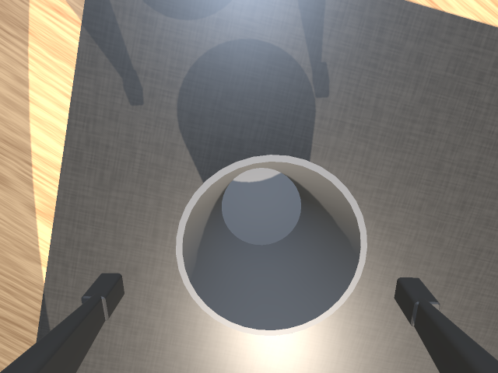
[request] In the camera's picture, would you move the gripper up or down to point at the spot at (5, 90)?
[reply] up
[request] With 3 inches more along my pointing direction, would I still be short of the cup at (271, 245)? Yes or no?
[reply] yes
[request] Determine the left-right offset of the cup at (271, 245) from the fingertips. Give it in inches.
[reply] right 0.4
